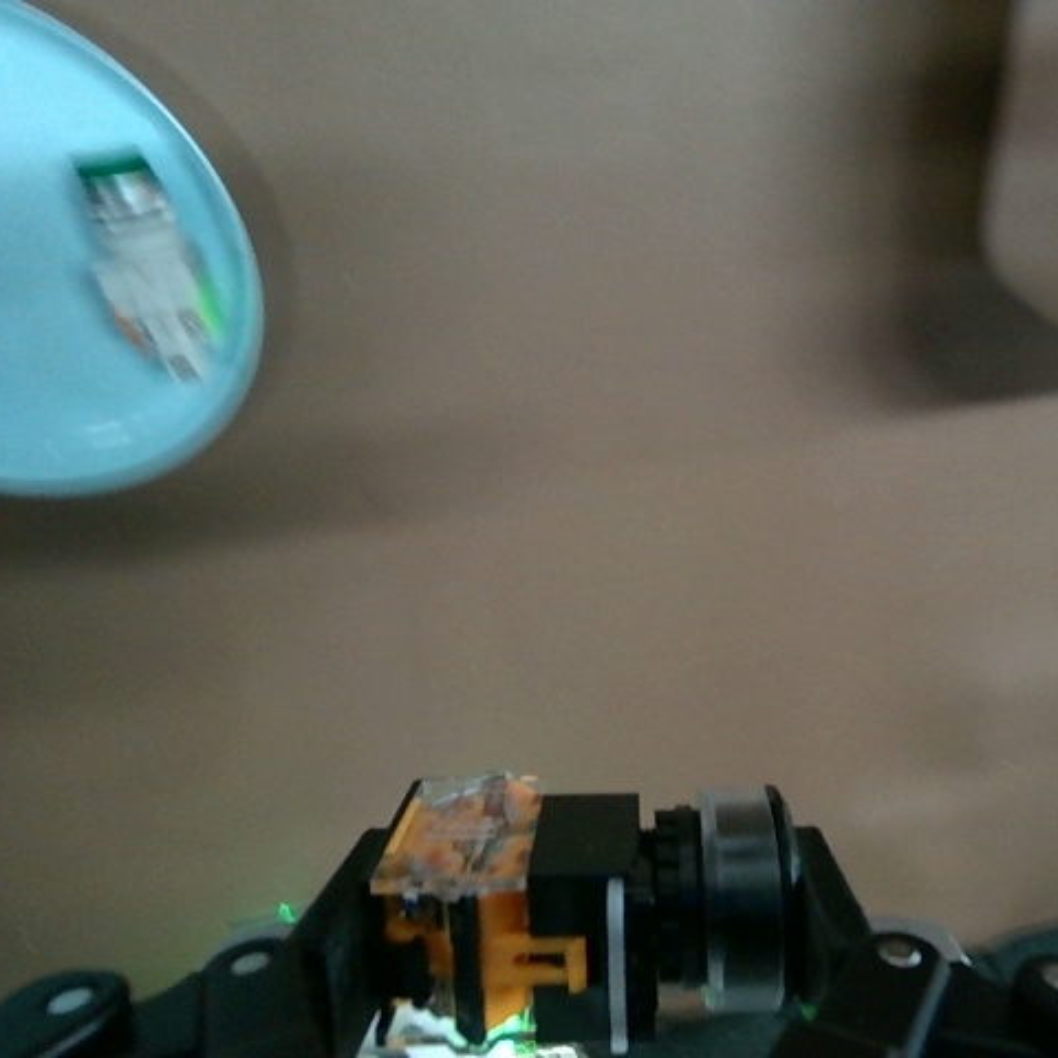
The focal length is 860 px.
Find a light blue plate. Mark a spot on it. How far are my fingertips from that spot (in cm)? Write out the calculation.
Where the fingertips would meet: at (598, 860), depth: about 16.4 cm
Light blue plate: at (54, 408), depth: about 35.7 cm
Forward = object depth - fingertip depth = 35.7 - 16.4 = 19.3 cm
Right of the fingertips: about -24.2 cm
Down from the fingertips: about -11.7 cm
Total distance = sqrt(forward^2 + right^2 + down^2) = sqrt(19.3^2 + (-24.2)^2 + (-11.7)^2) = 33.1 cm
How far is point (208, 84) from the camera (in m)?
0.313
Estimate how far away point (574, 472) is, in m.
0.433
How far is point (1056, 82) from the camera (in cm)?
32.3
